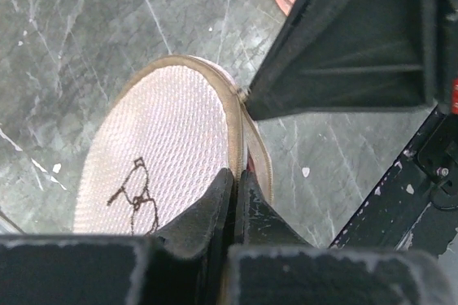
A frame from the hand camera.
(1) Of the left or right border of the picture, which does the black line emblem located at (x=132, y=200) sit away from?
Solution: Right
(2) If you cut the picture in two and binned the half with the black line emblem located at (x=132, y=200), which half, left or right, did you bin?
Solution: Left
